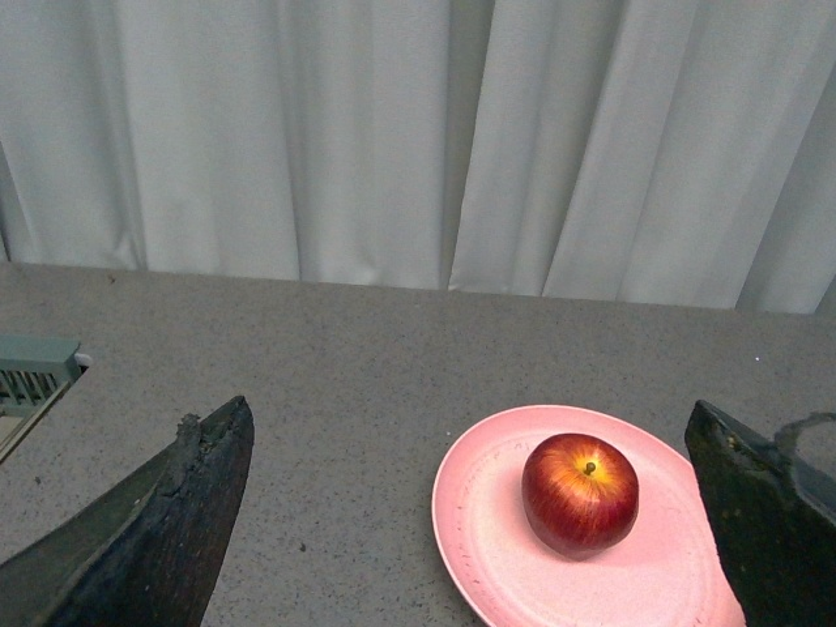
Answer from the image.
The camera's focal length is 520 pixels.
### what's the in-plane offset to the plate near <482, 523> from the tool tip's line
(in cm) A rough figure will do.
4 cm to the right; 26 cm down

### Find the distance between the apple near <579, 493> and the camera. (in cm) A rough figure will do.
about 34 cm

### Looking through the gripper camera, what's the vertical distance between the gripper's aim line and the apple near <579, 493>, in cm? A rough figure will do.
20 cm down

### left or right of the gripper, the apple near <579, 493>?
right

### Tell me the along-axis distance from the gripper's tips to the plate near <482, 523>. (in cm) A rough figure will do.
about 18 cm

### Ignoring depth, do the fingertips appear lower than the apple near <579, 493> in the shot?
no

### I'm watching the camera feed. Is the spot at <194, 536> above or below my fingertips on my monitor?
below

